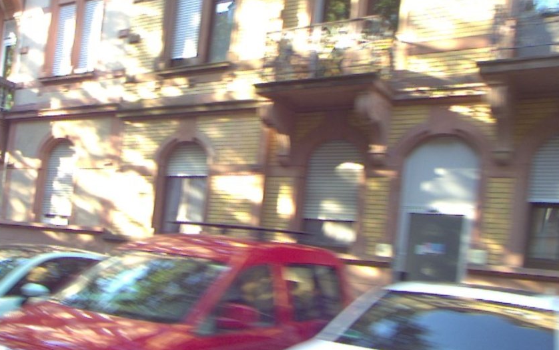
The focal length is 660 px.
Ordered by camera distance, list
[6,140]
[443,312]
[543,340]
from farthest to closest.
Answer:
1. [6,140]
2. [543,340]
3. [443,312]

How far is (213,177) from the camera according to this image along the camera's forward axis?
43.9 feet

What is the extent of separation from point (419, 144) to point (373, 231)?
1.59 metres

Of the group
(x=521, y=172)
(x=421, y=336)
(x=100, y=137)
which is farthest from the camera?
(x=100, y=137)

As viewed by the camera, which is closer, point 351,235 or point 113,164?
point 351,235

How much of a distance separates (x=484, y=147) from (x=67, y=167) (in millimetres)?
9687

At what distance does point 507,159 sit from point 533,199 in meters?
0.71

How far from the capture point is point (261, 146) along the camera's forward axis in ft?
42.6

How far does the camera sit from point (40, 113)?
16208 mm

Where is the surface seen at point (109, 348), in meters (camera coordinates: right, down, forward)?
(-1.14, 1.11, 4.23)

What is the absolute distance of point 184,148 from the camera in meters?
14.2

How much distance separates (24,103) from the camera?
1679 centimetres

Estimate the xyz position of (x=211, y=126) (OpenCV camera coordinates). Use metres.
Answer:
(-1.43, -0.95, 13.68)

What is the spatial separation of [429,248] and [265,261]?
20.2 ft

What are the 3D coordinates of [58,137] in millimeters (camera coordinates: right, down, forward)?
(-5479, -924, 15955)

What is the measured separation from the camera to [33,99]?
16.7 m

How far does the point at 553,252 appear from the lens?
10863 mm

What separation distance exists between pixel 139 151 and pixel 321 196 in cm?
443

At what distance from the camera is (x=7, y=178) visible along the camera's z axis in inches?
655

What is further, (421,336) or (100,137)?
(100,137)

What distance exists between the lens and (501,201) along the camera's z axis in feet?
35.5

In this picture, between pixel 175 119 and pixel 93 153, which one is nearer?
pixel 175 119

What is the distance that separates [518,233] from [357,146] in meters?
3.09
